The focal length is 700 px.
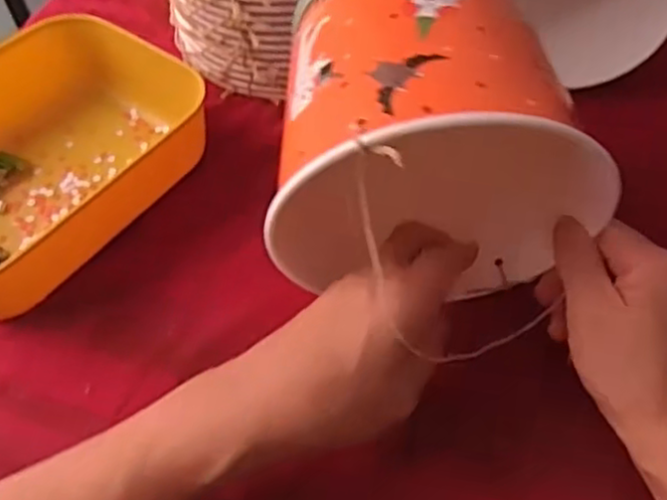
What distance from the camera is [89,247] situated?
1.408 feet

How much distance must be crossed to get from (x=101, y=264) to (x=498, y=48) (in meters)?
0.271

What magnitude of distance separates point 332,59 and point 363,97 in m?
0.036

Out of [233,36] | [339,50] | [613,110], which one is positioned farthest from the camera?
[613,110]

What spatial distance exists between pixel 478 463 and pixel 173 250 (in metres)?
0.216

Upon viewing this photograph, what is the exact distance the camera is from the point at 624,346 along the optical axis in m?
0.316

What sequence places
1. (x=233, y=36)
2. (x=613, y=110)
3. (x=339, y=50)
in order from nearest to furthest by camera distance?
(x=339, y=50)
(x=233, y=36)
(x=613, y=110)

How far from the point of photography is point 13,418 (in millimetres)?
387

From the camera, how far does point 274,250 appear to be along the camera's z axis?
326mm

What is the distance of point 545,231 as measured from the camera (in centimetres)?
37.0

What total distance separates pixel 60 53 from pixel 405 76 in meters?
0.307

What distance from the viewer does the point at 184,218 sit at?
455 mm

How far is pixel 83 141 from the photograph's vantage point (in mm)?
499

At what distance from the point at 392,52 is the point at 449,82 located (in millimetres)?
32

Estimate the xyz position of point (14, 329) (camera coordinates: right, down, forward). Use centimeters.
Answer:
(-17.3, 4.2, 42.1)

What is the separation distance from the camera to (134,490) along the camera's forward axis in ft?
0.951

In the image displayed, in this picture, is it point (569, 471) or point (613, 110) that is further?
point (613, 110)

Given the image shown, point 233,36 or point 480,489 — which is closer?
point 480,489

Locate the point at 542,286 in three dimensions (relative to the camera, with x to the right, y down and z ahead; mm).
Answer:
(115, 20, 376)

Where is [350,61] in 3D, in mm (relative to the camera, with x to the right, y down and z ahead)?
(8, -83, 301)

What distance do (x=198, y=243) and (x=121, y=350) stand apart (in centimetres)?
7.4

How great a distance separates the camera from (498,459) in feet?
1.173

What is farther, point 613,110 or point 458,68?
point 613,110
